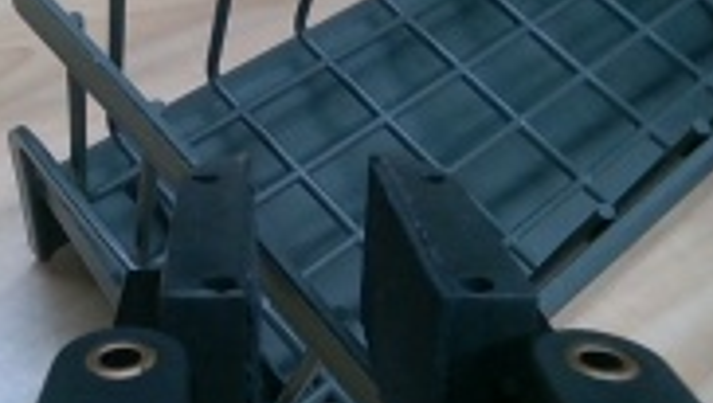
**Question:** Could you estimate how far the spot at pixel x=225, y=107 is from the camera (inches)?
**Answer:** Roughly 9.2 inches

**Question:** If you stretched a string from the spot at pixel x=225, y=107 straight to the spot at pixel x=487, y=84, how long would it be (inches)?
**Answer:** Roughly 3.2 inches

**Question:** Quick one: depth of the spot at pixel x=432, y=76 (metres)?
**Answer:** Roughly 0.264 metres

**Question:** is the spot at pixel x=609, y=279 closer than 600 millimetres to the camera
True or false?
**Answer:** True

